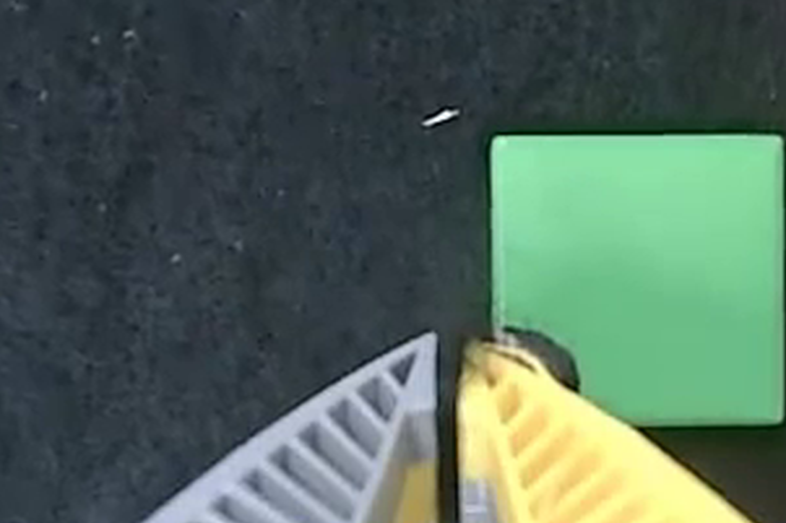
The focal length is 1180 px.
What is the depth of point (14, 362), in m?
0.151
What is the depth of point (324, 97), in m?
0.151
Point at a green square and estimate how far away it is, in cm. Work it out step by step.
Location: (638, 271)
Edges: (493, 281), (784, 281)
Size in pixels = 784 - 493 = 291 px
True size: about 3.5 cm
Depth = focal length * true size / size in pixels = 1180 * 3.5 / 291 = 14.2 cm
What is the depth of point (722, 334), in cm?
14.1
